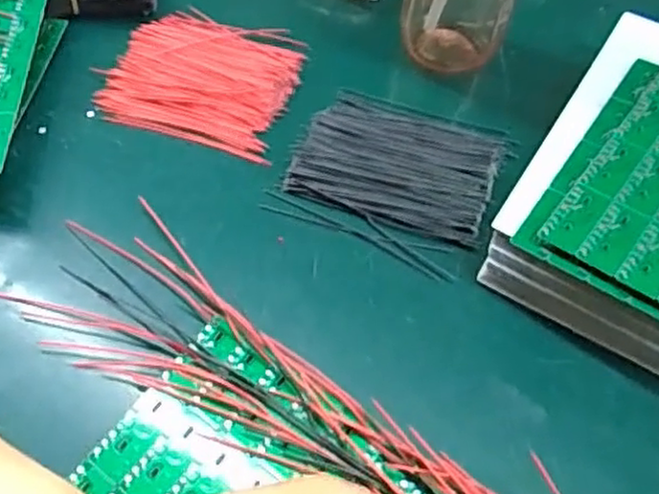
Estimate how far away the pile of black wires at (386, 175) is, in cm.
43.9
